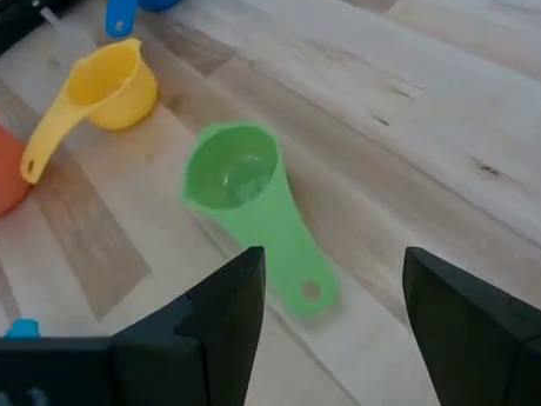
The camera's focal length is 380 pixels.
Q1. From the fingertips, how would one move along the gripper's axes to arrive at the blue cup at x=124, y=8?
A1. 178 mm to the left, then 99 mm up, then 301 mm forward.

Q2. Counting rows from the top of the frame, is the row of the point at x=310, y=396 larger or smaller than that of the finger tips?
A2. Larger.

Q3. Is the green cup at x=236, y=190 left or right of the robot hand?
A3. Left.

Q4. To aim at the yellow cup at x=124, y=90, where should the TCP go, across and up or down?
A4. 153 mm to the left, then 32 mm up.

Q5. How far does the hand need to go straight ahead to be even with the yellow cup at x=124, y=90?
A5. 219 mm.

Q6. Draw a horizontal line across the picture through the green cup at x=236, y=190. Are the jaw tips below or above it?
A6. Below.

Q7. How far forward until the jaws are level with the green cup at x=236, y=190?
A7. 154 mm.

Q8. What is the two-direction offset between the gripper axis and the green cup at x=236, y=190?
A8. 55 mm to the left, then 31 mm down.

